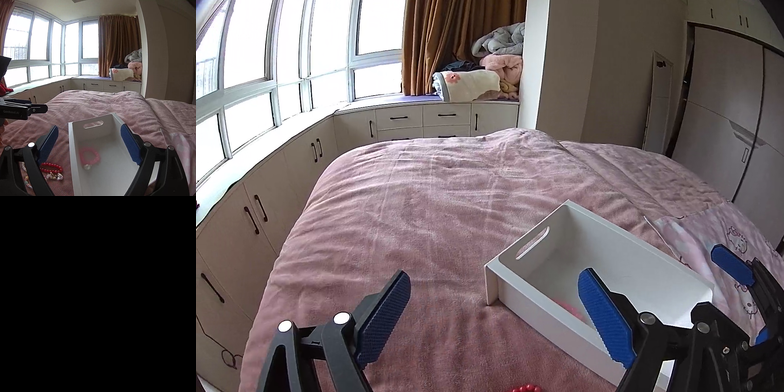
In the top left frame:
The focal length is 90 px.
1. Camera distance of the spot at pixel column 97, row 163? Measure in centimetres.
24 cm.
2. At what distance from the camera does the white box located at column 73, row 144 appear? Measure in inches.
8 in.
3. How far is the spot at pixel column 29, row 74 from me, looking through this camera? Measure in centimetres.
142 cm.
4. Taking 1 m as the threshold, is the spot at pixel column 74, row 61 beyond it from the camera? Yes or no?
Yes.
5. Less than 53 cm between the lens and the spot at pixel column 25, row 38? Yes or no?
No.
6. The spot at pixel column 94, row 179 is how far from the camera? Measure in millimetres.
188 mm.
